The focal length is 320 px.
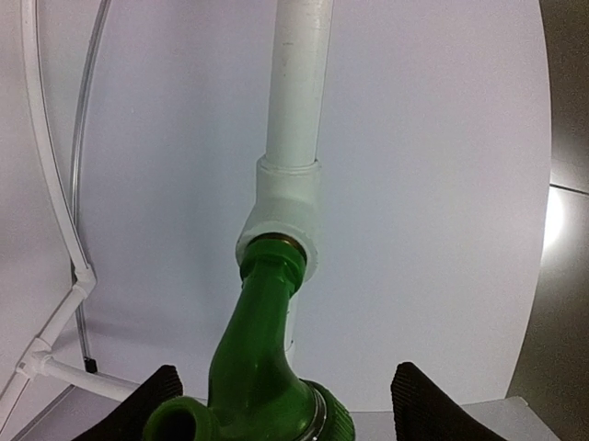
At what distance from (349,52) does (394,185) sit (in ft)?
0.769

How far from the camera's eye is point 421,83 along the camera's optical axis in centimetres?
47.5

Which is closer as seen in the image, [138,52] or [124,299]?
[138,52]

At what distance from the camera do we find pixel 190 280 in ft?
1.696

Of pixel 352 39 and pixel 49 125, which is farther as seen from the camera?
pixel 352 39

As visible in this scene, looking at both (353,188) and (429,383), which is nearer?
(429,383)

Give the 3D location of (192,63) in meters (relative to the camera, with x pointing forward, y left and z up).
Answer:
(0.478, 0.161, 0.267)

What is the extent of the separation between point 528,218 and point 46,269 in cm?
85.9

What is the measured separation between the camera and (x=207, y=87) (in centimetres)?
48.2

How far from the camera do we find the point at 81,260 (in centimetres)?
47.4

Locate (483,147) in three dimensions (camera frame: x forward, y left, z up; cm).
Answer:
(48.2, -34.8, 13.1)

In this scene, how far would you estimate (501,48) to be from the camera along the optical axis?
46.2cm

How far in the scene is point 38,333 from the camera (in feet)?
1.205

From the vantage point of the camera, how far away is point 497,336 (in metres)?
0.517

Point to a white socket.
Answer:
(285, 216)

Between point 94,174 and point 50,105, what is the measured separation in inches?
6.23

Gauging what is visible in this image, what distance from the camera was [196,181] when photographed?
0.498m

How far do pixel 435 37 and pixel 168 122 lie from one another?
19.52 inches

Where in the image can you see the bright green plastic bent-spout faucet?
(259, 344)
